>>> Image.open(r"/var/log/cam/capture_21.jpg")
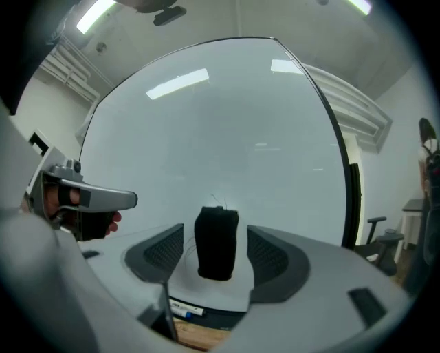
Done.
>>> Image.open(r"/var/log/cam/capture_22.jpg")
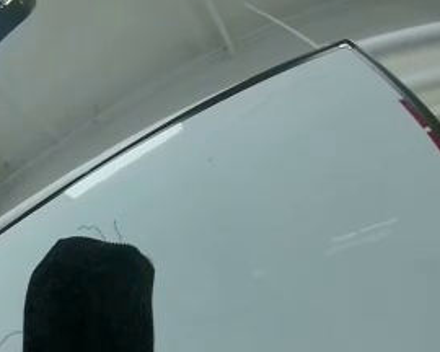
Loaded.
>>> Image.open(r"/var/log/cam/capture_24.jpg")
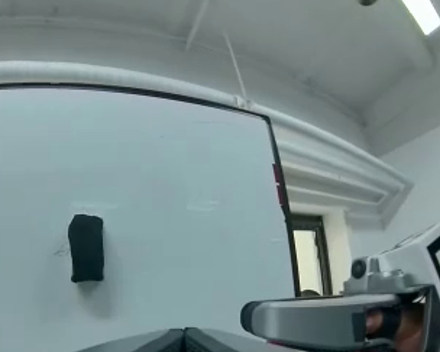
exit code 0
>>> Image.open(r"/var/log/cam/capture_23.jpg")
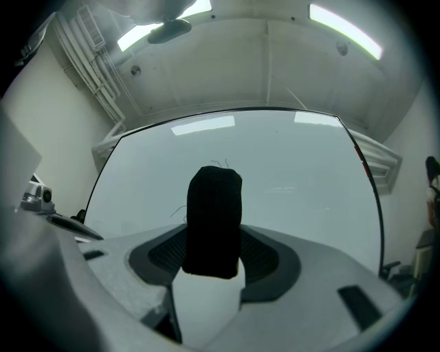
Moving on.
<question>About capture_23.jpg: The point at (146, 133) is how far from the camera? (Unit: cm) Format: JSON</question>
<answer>{"answer_cm": 44.9}</answer>
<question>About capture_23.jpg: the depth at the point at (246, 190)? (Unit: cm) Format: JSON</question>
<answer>{"answer_cm": 21.7}</answer>
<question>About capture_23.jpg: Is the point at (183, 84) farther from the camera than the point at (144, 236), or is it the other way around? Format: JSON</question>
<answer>{"answer": "point at (183, 84)"}</answer>
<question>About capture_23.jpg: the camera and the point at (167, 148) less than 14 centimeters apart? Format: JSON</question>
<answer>{"answer": false}</answer>
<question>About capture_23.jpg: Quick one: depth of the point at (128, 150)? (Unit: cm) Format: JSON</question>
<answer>{"answer_cm": 42.4}</answer>
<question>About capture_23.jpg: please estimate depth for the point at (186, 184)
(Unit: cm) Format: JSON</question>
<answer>{"answer_cm": 25.5}</answer>
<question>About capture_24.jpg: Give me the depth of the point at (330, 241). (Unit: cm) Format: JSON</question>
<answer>{"answer_cm": 231.0}</answer>
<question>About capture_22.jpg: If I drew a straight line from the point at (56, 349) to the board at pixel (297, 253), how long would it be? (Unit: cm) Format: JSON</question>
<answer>{"answer_cm": 29.8}</answer>
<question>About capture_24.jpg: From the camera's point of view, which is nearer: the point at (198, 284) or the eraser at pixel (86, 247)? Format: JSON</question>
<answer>{"answer": "eraser at pixel (86, 247)"}</answer>
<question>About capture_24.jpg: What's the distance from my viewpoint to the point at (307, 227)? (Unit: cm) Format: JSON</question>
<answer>{"answer_cm": 238.8}</answer>
